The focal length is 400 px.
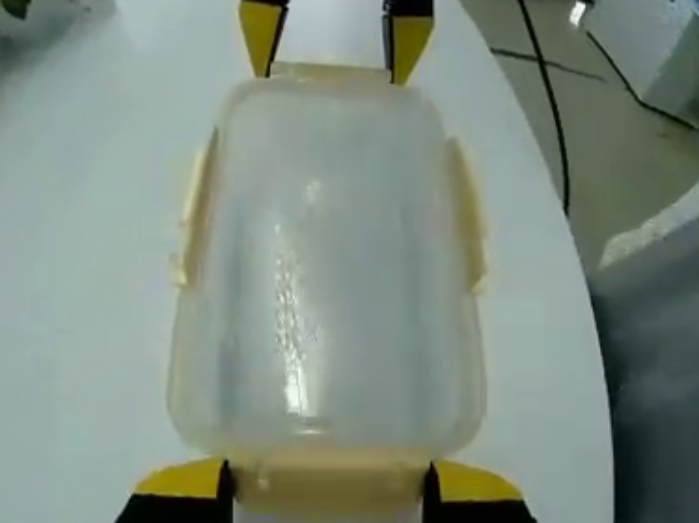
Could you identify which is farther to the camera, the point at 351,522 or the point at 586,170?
the point at 586,170

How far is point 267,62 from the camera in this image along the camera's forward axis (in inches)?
6.95

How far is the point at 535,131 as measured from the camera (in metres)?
1.487

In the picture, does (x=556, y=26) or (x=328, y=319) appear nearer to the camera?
(x=328, y=319)

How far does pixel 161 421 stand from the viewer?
6.99 inches

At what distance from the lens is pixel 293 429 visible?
16.1 cm

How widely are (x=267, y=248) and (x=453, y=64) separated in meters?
0.270

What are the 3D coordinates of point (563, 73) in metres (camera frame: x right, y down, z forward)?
(1.190, -1.045, 1.765)

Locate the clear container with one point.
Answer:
(327,276)

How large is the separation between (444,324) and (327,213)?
0.272 ft

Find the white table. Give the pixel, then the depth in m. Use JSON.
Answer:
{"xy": [0, 304], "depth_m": 0.194}

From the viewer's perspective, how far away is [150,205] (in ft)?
0.778

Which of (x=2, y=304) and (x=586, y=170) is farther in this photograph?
(x=586, y=170)

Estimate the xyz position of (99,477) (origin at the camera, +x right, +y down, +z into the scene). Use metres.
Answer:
(-0.134, 0.116, 0.158)

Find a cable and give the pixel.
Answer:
[539,53]

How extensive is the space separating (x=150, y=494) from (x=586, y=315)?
0.848 feet

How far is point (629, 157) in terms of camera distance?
151.9 centimetres

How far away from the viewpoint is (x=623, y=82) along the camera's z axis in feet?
6.091

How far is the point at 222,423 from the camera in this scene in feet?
0.524

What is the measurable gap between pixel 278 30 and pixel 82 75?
0.292m
